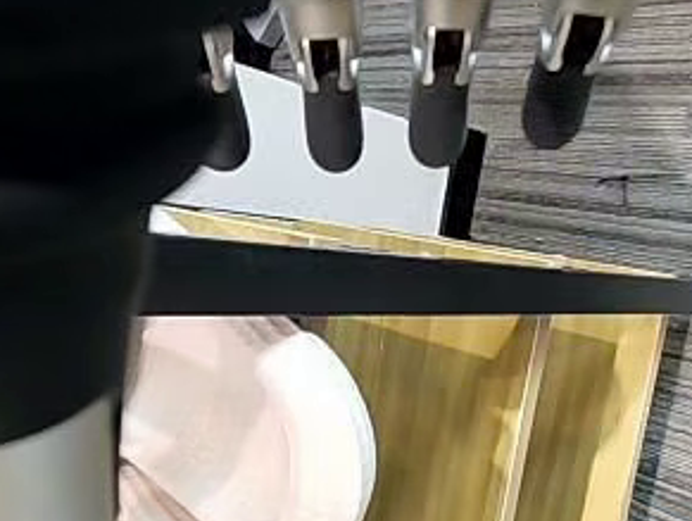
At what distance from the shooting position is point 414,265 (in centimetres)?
30.8

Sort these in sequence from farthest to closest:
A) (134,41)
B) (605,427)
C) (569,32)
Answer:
(605,427) → (569,32) → (134,41)

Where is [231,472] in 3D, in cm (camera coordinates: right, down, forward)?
(-4.6, 8.6, 29.6)

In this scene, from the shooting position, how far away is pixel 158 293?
0.223m

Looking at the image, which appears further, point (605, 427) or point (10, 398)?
point (605, 427)

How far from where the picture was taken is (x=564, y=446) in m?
0.604

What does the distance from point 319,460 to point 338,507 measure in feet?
0.060

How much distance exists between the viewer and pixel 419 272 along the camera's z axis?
1.021ft

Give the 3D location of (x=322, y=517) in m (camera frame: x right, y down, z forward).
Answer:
(-0.008, 0.093, 0.264)

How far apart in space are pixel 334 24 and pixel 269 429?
174 mm

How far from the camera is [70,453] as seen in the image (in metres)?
0.064

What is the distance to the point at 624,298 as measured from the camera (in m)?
0.455

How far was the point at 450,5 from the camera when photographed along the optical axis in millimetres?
159

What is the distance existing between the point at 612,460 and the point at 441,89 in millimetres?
508

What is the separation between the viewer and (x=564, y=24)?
0.526 ft

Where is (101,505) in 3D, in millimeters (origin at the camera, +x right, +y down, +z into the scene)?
(-24, 24, 71)

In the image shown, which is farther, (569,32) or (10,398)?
(569,32)

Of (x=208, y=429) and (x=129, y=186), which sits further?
(x=208, y=429)

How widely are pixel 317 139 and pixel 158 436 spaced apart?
19.7cm

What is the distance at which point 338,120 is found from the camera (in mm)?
175

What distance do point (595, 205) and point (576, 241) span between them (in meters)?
0.036

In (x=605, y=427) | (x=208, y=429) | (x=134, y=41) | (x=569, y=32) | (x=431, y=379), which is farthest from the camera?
(x=605, y=427)
